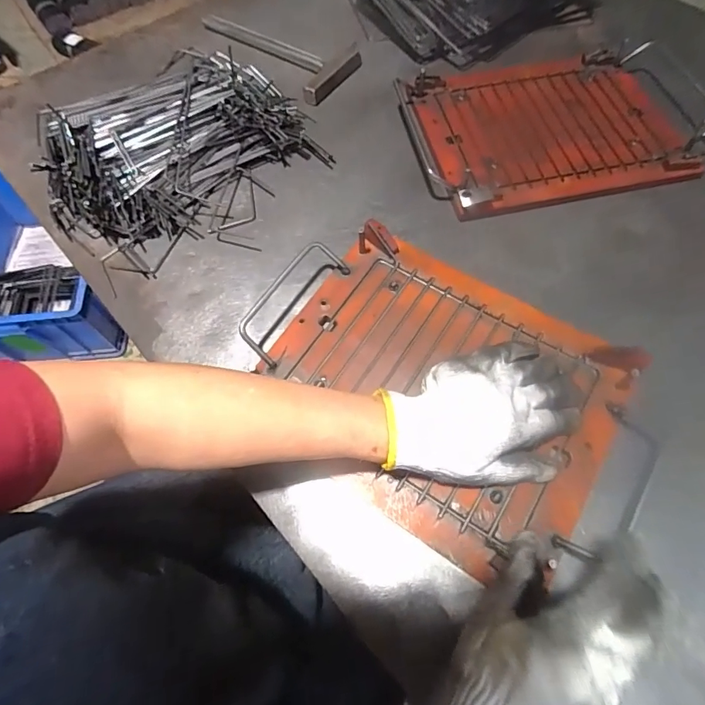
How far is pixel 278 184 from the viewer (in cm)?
55.7

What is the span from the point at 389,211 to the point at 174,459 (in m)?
0.362

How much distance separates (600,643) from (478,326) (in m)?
0.267

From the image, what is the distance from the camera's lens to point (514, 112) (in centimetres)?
56.8

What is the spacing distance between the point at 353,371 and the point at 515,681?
10.16 inches

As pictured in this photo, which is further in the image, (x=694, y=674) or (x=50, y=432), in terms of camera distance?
(x=694, y=674)

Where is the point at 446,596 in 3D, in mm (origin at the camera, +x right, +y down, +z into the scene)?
(75, 192, 366)

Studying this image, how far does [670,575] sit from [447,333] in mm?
265

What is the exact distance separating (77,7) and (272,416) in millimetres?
2129

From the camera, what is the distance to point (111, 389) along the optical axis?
275 mm

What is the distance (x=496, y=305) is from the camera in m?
0.454

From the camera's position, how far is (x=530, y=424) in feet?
1.170

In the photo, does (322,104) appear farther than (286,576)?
Yes

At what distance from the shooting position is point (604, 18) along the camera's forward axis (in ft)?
2.246

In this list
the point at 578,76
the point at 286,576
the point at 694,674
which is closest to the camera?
the point at 694,674

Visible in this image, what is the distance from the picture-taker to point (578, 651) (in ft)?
0.859

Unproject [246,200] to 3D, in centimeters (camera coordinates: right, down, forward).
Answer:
(-12.6, -18.2, 54.7)

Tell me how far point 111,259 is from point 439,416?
1.333 feet

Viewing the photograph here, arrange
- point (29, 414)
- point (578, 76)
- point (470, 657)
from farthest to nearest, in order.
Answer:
point (578, 76) > point (470, 657) > point (29, 414)

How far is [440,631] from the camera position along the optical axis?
35.8cm

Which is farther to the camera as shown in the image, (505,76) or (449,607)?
(505,76)

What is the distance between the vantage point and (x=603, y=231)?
48.7 cm

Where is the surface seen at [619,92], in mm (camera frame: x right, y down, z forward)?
(349, -340, 582)
